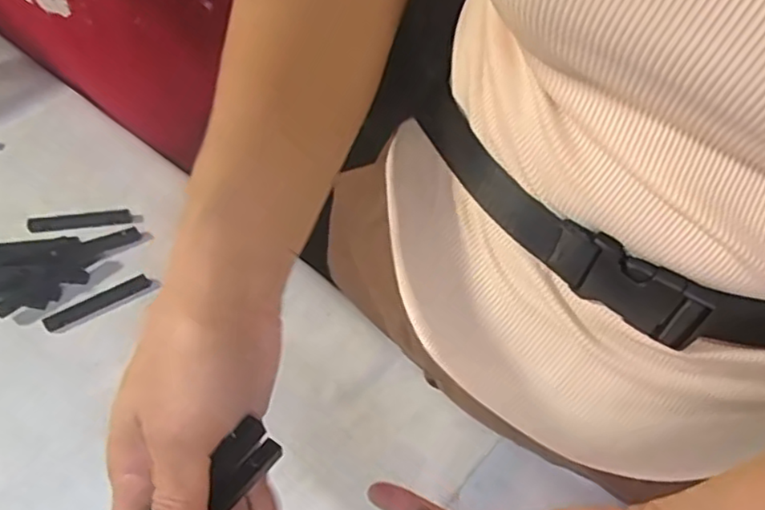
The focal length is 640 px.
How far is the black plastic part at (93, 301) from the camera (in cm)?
45.9
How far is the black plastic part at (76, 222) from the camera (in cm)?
49.2
